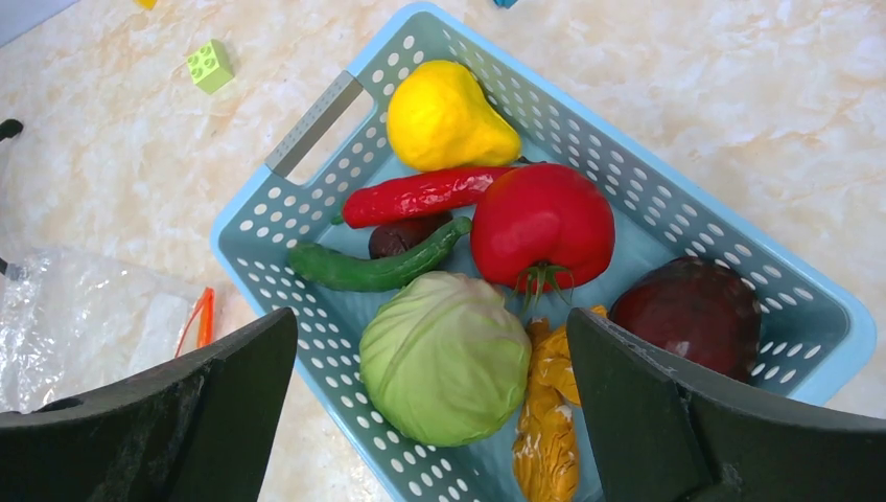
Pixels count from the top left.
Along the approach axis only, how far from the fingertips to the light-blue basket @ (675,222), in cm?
I'd say 8.9 centimetres.

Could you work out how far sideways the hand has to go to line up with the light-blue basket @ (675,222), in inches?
Around 5.1 inches to the right.

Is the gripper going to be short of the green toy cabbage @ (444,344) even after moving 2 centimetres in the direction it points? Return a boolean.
True

